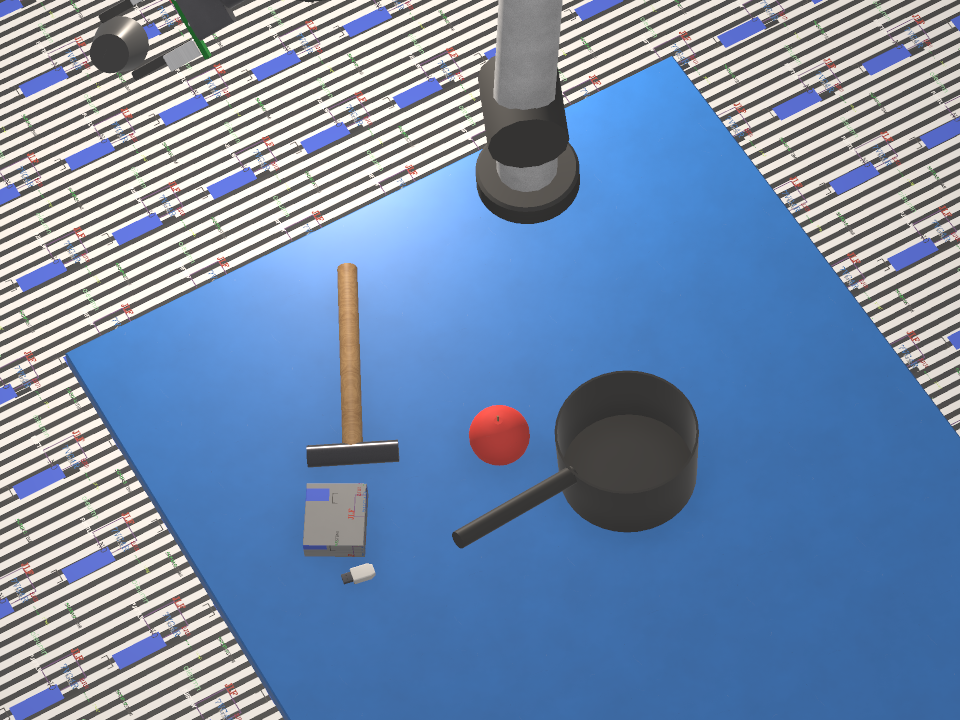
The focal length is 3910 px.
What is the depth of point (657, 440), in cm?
469.8
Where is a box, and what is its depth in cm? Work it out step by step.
Location: (335, 520)
Edge pixels: (335, 484), (335, 556)
Span in pixels = 556 - 484 = 72 px
Physical span ≈ 9.0 cm
Depth = focal length · physical span / span in pixels = 3910 · 9.0 / 72 = 488.8 cm
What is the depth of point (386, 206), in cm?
490.6
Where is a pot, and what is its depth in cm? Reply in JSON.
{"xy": [614, 457], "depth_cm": 468.8}
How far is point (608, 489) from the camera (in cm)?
455.9
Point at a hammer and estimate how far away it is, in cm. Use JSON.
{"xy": [350, 389], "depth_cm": 473.3}
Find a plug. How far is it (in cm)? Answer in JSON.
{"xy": [359, 574], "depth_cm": 461.2}
